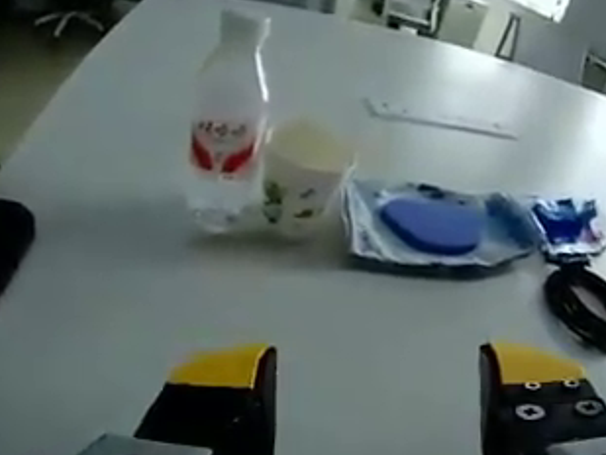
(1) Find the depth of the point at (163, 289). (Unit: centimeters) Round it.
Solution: 29
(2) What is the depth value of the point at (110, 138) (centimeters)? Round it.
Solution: 40
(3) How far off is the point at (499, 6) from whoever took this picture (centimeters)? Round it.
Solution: 329
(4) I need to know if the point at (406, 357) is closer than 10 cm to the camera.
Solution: no
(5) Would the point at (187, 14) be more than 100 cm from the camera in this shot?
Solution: no
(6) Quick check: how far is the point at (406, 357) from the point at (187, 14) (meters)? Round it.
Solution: 0.79
